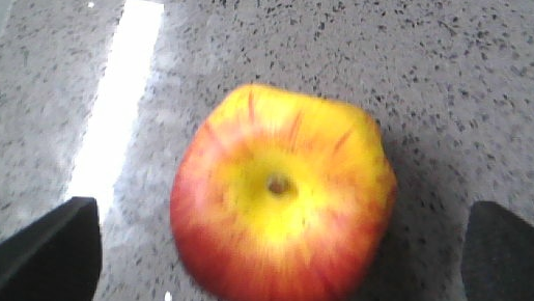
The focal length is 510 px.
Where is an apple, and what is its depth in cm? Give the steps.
Pixel: (284, 192)
Endpoints: (176, 175), (386, 227)
Span in the image = sqrt((386 - 176)^2 + (227 - 175)^2) = 216 px
True span ≈ 6.4 cm
Depth = focal length * true span / span in the image = 510 * 6.4 / 216 = 15.1 cm
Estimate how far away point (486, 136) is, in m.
0.207
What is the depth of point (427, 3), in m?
0.223
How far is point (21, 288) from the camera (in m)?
0.083
